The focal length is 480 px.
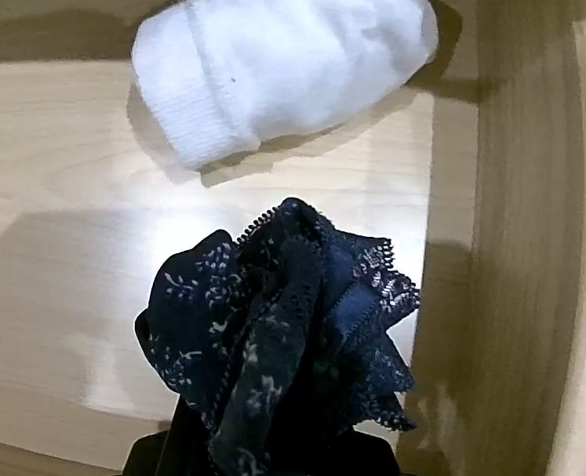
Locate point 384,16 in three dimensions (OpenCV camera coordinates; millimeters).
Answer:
(25, -59, 118)

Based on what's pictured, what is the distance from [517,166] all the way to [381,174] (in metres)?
0.05

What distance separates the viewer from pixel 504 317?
13.8 centimetres

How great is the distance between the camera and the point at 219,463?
78 millimetres

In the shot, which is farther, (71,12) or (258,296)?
(71,12)

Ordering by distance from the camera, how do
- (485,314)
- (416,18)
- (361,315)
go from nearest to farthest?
(361,315)
(416,18)
(485,314)

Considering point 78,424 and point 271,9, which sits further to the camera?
point 78,424

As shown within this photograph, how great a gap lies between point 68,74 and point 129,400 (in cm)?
12.8

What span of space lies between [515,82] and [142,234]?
0.452 ft

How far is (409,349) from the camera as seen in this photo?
0.558ft

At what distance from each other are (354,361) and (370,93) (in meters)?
0.08

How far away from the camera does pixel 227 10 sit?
0.12 m

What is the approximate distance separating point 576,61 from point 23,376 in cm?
21.1

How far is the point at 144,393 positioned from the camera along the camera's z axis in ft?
0.54

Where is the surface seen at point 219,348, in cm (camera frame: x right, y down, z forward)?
(-1.4, 2.1, 9.1)

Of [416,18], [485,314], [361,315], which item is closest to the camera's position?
[361,315]

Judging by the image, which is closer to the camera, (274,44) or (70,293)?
(274,44)

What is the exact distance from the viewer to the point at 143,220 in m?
0.17

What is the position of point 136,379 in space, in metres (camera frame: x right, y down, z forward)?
(-0.056, 0.051, 0.164)

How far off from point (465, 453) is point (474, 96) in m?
0.13

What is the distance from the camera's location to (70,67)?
16.9 cm

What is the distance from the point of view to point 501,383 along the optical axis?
132mm

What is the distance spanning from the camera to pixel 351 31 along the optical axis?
0.391 ft
